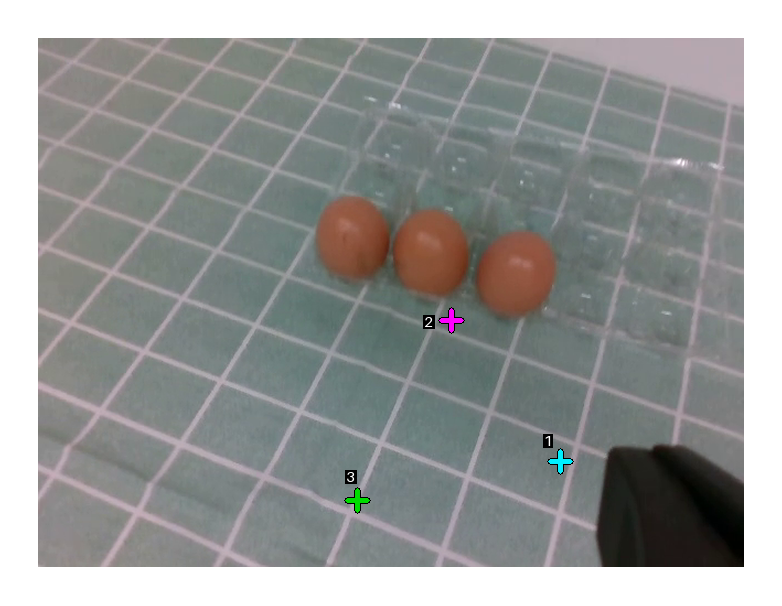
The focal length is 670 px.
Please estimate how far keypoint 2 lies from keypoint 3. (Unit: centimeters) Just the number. 11.9
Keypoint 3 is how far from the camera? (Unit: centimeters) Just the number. 33.0
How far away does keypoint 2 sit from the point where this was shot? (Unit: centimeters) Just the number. 39.1
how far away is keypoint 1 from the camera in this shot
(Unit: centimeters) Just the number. 34.7
